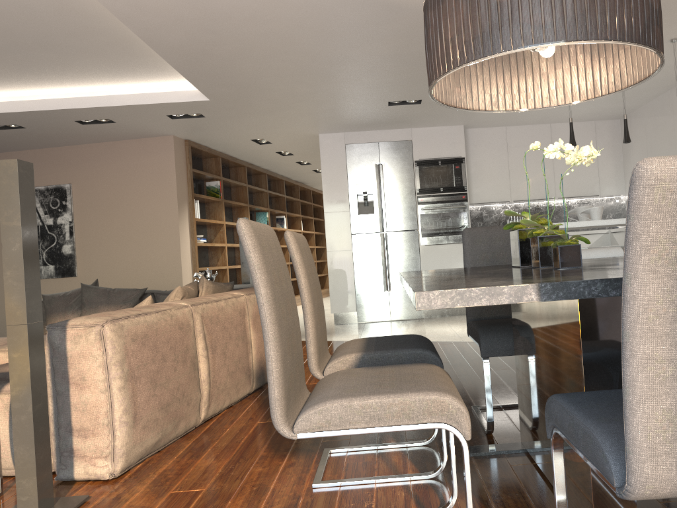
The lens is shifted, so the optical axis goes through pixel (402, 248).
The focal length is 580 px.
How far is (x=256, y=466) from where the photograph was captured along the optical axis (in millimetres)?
2433

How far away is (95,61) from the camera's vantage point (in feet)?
16.5

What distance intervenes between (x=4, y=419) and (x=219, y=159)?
628 cm

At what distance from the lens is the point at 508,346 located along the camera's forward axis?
2.59m

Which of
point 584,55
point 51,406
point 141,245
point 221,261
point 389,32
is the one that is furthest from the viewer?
point 221,261

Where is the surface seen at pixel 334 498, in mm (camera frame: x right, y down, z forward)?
(-240, 883, 2053)

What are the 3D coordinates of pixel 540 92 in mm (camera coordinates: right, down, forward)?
(526, -591, 2213)

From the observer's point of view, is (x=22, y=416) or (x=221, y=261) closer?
(x=22, y=416)

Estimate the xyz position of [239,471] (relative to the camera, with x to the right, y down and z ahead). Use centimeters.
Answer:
(-67, 92, 239)

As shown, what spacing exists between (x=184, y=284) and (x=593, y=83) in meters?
6.11

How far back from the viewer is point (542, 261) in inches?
80.2

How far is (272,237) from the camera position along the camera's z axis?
68.3 inches

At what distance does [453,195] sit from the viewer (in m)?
7.65

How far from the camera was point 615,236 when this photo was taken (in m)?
7.52

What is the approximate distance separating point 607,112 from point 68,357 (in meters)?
6.88

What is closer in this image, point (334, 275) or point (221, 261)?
point (334, 275)

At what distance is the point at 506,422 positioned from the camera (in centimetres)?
281

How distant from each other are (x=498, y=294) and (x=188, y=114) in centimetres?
586

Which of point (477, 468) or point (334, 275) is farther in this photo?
point (334, 275)

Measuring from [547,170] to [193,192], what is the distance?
15.4ft

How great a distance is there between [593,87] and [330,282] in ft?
18.8

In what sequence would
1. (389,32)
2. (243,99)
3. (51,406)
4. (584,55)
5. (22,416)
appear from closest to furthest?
(584,55)
(22,416)
(51,406)
(389,32)
(243,99)

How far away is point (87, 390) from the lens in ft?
7.78
